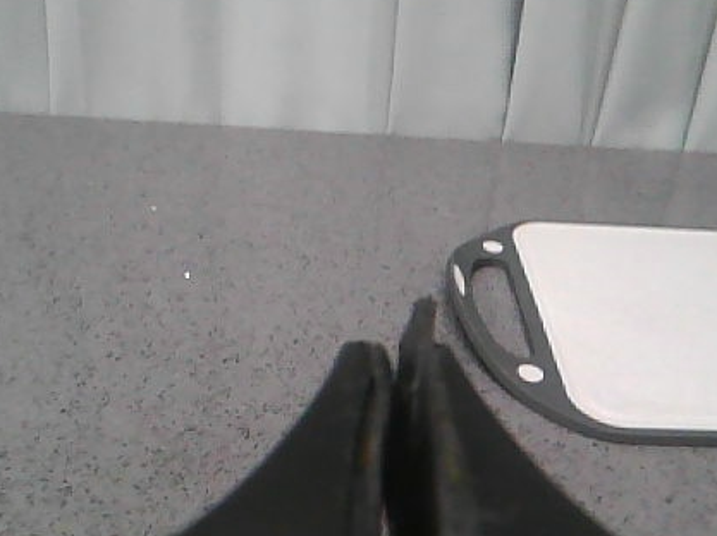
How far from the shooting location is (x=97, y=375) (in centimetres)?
48.5

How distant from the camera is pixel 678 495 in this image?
16.75 inches

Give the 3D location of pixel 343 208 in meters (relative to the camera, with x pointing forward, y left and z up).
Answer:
(0.678, 0.012, 0.048)

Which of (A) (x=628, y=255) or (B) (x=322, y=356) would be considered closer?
(B) (x=322, y=356)

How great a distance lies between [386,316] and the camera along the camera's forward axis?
54.8cm

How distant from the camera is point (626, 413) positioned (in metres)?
0.468

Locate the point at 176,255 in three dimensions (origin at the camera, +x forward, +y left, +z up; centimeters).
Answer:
(59.9, 12.7, 0.9)

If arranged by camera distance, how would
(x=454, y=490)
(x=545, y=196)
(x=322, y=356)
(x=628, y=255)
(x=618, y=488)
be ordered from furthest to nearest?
(x=545, y=196)
(x=628, y=255)
(x=322, y=356)
(x=618, y=488)
(x=454, y=490)

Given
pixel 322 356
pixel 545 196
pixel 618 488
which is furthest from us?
pixel 545 196

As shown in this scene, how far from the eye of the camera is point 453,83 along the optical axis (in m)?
0.802

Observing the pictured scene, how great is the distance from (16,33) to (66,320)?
1.188ft

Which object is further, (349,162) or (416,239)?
(349,162)

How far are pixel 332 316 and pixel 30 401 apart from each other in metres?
0.180

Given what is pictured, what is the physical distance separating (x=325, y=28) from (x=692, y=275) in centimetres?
39.2

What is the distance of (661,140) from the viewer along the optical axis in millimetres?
845

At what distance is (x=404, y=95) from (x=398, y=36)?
0.059 metres

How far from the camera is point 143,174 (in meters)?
0.708

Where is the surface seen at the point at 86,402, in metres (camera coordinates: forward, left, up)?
(0.465, 0.144, -0.071)

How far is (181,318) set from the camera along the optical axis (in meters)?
0.534

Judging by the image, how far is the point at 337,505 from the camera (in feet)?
0.255

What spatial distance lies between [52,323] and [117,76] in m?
0.342

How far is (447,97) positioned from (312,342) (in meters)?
0.377

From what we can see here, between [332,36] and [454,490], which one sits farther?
[332,36]
